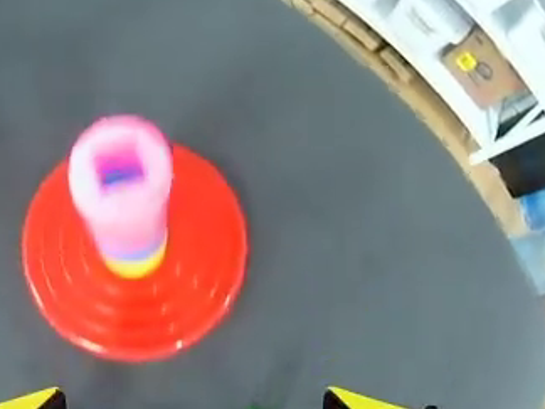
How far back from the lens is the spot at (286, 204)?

31 cm

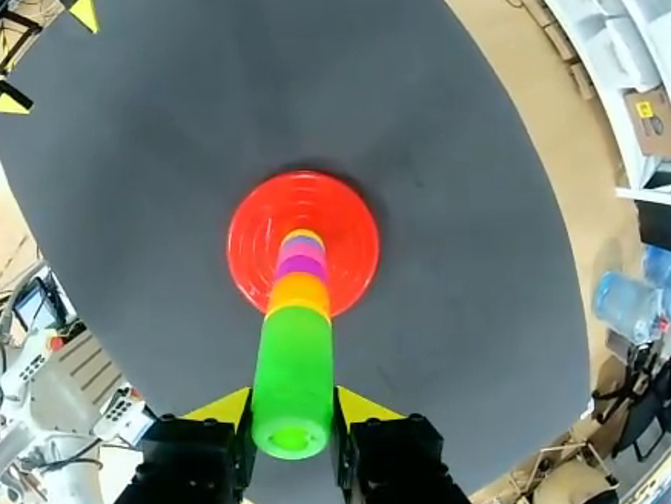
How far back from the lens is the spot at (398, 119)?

35 cm

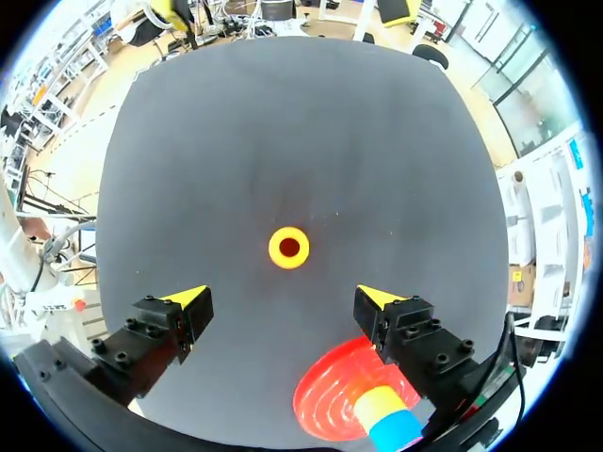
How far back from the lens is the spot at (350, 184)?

20 cm

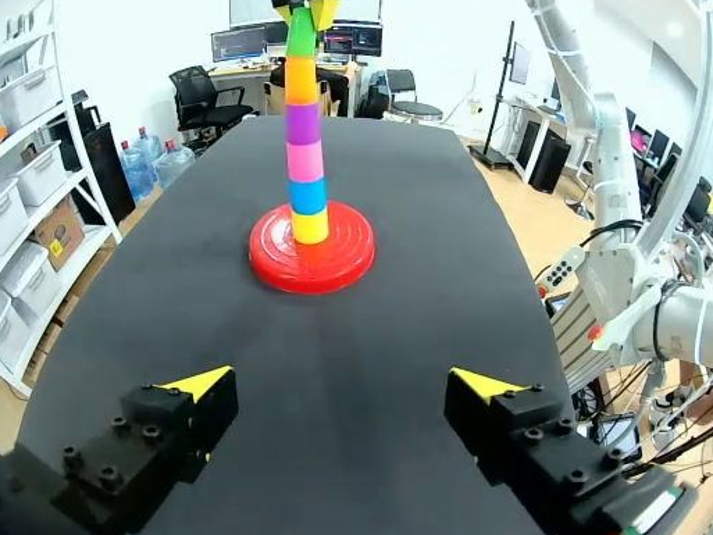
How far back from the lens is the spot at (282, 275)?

34 cm

